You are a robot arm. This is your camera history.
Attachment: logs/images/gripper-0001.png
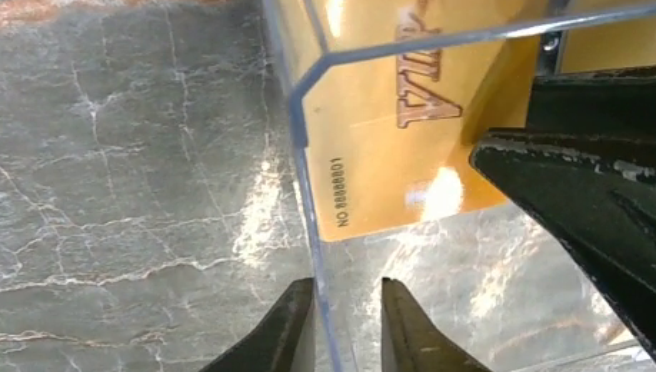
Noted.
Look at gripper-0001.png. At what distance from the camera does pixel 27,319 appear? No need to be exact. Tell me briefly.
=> That's 19 cm.
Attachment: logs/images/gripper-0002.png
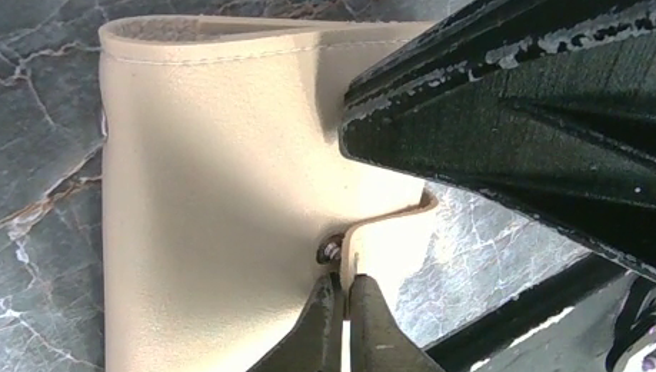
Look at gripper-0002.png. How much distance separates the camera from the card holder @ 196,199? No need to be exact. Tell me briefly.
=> It's roughly 12 cm from the lens.
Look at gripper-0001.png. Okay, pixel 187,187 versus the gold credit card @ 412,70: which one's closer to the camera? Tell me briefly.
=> It looks like the gold credit card @ 412,70 is nearer.
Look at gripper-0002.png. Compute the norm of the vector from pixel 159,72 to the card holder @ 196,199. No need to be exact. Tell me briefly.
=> They're about 3 cm apart.
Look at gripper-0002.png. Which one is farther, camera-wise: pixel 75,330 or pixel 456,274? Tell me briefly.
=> Pixel 456,274, by depth.
